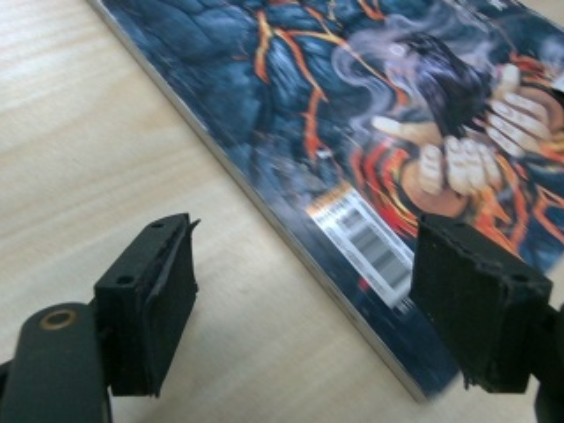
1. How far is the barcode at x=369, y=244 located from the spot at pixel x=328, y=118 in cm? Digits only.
5.2
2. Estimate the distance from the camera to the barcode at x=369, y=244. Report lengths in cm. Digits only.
12.4
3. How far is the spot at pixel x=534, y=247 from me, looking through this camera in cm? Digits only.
13.3
